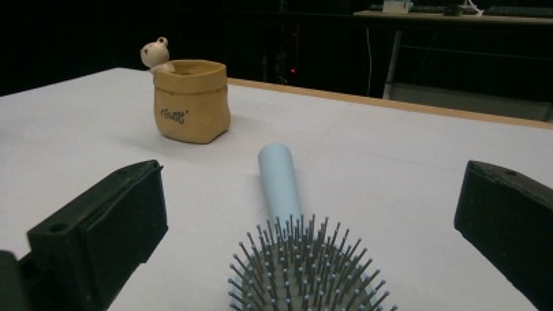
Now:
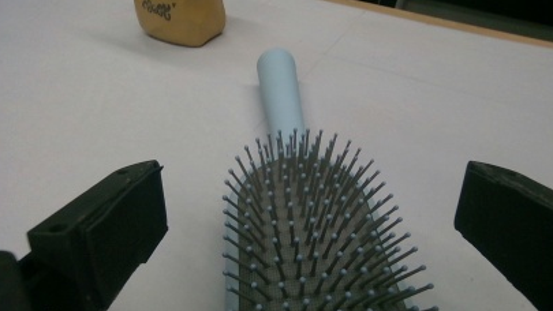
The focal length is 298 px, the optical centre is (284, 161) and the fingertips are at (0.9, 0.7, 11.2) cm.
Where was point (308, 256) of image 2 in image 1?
out of view
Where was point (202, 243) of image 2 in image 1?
out of view
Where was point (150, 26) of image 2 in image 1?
[166, 129]
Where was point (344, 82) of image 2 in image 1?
[336, 168]
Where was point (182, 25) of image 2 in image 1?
[193, 127]
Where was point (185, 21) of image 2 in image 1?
[195, 123]
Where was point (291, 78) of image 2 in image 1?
[288, 168]
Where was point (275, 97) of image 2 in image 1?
[273, 186]
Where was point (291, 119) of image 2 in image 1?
[289, 205]
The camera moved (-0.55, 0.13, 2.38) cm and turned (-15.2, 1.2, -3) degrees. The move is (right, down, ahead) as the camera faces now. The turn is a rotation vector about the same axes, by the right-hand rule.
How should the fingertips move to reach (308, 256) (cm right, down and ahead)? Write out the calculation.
Match in image 1: out of view, so can't triangulate
Estimated depth ≈ 9.4 cm
Right of the camera = (x - centre x) × depth / focal length = (308 - 284) × 9.4 / 298 = 0.8 cm
Down from the camera = (y - centre y) × depth / focal length = (256 - 161) × 9.4 / 298 = 3.0 cm
From the fingertips = (right, down, depth) - fingertips = (0.8, 3.0, 9.4) - (0.9, 0.7, 11.2) = (-0.1, 2.3, -1.8) cm
Between the fingers? maybe
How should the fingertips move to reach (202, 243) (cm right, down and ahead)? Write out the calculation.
Match in image 1: out of view, so can't triangulate
Estimated depth ≈ 14.3 cm
Right of the camera = (x - centre x) × depth / focal length = (202 - 284) × 14.3 / 298 = -3.9 cm
Down from the camera = (y - centre y) × depth / focal length = (243 - 161) × 14.3 / 298 = 3.9 cm
From the fingertips = (right, down, depth) - fingertips = (-3.9, 3.9, 14.3) - (0.9, 0.7, 11.2) = (-4.8, 3.2, 3.1) cm
Between the fingers? no
